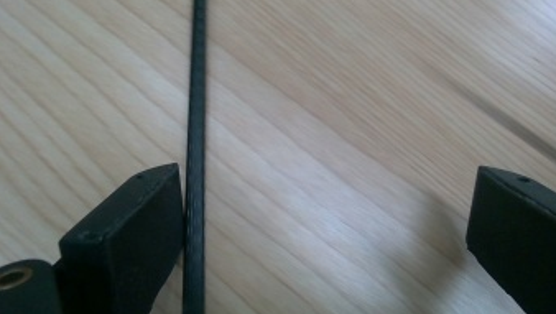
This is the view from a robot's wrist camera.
Input: How much distance separates the camera from pixel [514, 229]?
Output: 72 mm.
Input: Locate a thin black rod and estimate the distance from the camera (millimetres). Write "n/a" for anything that's not in the picture.
Output: [194, 132], 113 mm
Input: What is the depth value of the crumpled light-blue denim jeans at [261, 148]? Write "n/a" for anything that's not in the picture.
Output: n/a
